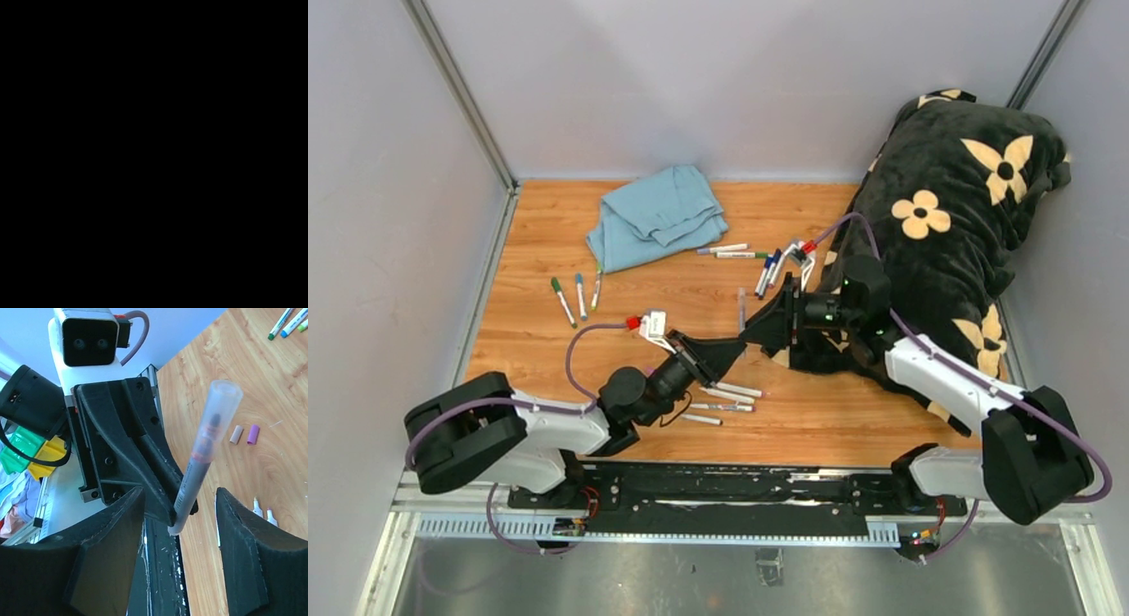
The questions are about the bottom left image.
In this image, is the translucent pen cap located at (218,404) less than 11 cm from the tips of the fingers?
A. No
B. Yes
B.

